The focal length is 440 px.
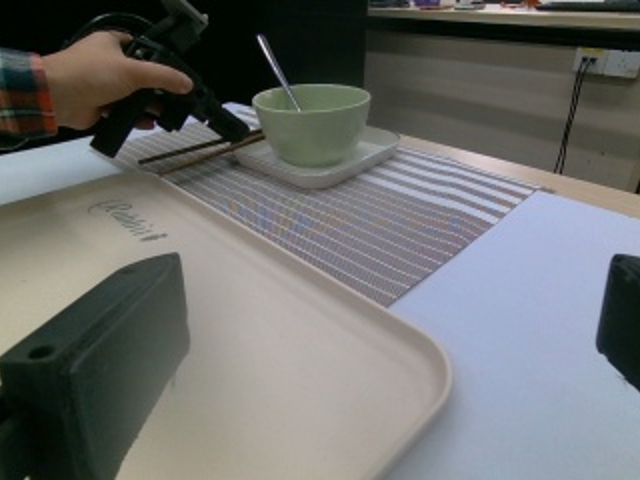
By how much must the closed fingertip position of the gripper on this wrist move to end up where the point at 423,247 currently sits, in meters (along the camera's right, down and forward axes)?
(0.059, -0.001, 0.205)

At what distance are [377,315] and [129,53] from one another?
13.37 inches

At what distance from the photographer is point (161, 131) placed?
596mm

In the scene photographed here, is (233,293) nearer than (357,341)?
No

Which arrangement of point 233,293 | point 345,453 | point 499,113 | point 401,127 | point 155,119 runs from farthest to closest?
point 401,127
point 499,113
point 155,119
point 233,293
point 345,453

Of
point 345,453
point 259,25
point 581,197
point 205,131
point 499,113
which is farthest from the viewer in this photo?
point 499,113

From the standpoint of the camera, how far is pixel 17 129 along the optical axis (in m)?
0.36

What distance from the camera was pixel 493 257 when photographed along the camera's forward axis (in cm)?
30.1

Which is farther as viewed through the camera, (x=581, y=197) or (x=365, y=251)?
(x=581, y=197)

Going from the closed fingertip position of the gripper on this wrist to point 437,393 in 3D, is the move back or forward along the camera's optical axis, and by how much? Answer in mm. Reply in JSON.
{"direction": "forward", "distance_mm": 88}

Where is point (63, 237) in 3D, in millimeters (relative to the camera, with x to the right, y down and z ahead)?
(-200, -2, 354)

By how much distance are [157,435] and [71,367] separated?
0.16 m

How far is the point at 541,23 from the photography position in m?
1.00

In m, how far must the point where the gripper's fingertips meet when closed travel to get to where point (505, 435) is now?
0.12

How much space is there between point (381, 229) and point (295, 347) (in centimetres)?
14.0

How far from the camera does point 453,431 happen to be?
0.19m

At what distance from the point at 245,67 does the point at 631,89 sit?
1.09 meters

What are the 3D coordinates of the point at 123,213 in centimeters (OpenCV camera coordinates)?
(-16.7, -2.3, 38.5)

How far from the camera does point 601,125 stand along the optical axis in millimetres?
1274

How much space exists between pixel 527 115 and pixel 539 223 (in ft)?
4.15

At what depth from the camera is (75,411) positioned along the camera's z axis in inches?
2.33

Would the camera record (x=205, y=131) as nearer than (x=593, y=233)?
No

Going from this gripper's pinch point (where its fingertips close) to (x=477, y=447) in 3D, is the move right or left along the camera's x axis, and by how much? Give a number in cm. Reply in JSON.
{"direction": "right", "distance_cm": 5.0}

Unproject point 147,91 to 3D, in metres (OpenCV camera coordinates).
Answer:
(-0.159, -0.138, 0.414)

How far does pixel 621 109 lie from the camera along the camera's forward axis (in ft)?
4.00

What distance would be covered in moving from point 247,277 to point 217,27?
86.3cm

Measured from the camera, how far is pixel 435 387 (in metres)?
0.20
